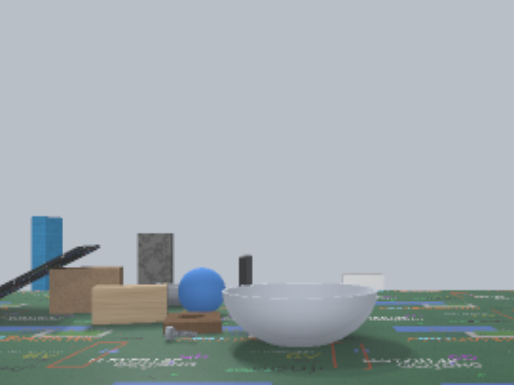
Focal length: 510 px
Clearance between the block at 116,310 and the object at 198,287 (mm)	18
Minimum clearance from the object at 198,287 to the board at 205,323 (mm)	32
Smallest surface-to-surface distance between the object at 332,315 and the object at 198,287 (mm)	113
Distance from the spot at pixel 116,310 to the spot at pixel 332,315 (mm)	306
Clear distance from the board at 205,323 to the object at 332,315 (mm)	31
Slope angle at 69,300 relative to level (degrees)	90
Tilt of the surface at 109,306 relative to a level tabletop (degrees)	90
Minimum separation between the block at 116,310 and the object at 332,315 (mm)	124
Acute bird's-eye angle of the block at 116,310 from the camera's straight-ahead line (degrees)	81
